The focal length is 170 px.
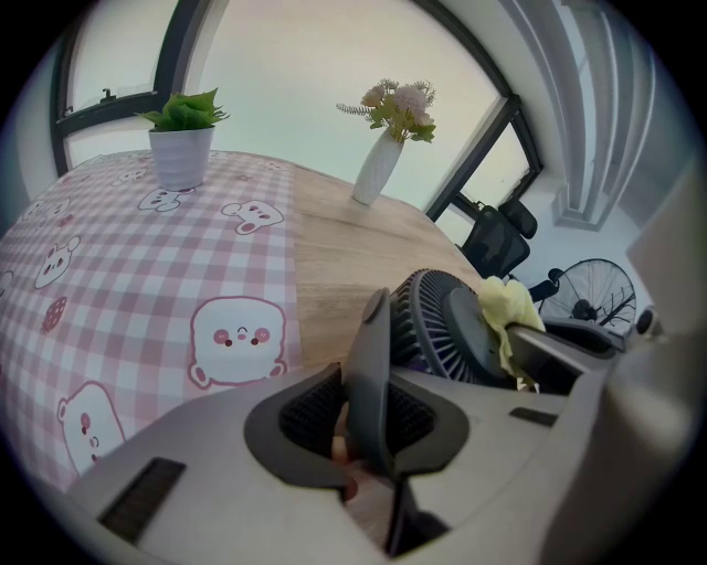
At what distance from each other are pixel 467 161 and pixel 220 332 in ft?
4.802

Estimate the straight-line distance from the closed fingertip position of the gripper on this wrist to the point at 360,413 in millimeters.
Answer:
36

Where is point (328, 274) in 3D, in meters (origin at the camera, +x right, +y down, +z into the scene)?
(-0.029, -0.010, 0.203)

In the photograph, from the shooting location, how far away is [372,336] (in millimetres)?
106

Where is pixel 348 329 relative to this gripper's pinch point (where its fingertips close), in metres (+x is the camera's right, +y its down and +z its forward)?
(-0.012, -0.005, 0.056)

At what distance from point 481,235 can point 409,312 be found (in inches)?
51.14

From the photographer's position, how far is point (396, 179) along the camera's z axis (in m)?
0.955

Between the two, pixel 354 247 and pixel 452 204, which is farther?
pixel 452 204

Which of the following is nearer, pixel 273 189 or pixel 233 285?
pixel 233 285

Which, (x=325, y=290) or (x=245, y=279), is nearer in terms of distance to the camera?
(x=245, y=279)

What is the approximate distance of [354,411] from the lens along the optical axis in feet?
0.282

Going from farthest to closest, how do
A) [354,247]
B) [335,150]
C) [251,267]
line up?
[335,150] > [354,247] > [251,267]

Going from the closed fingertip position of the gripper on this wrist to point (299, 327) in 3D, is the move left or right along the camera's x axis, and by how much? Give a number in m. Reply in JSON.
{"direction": "left", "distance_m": 0.055}

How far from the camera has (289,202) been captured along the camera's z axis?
27.6cm

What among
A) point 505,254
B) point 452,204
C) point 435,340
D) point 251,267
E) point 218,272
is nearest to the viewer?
point 435,340

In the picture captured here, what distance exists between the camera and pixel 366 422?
0.077 meters

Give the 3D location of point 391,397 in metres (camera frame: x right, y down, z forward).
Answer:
(0.022, 0.064, 0.080)

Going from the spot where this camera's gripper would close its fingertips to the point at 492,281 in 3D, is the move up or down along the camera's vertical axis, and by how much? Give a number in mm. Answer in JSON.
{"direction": "up", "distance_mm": 54}

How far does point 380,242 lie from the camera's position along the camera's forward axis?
31.9 centimetres

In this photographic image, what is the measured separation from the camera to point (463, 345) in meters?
0.090

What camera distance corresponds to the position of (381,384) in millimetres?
83

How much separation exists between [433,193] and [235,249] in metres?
1.352

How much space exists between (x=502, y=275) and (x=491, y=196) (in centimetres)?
76.4

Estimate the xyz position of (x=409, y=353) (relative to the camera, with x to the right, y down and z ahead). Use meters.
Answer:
(0.039, 0.049, 0.105)

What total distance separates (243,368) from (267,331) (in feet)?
0.117

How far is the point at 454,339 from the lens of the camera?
9.4cm
